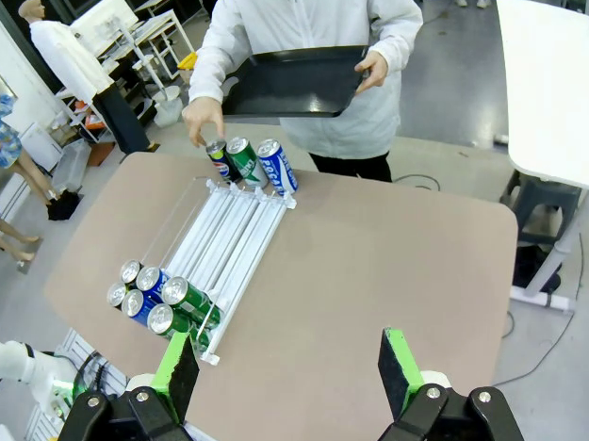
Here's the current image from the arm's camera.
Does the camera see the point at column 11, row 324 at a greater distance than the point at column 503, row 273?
yep
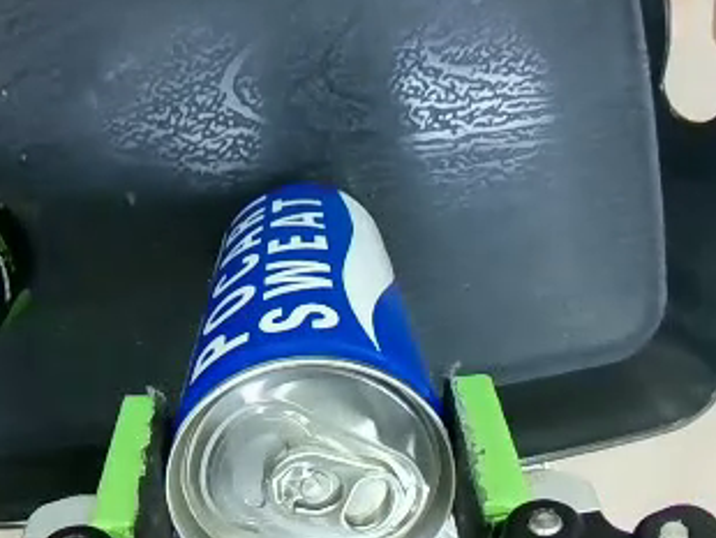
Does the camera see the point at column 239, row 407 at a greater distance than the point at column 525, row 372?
nope
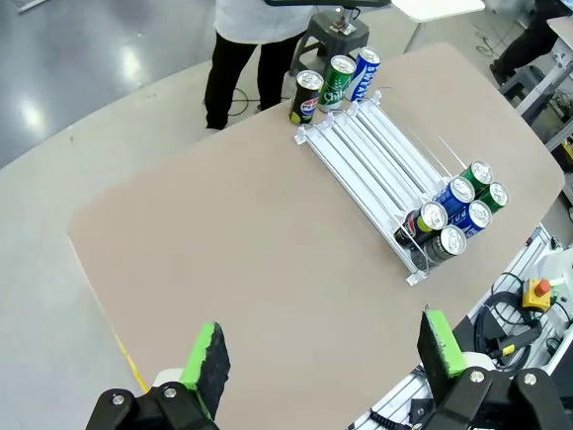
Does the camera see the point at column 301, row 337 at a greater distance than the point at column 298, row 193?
nope
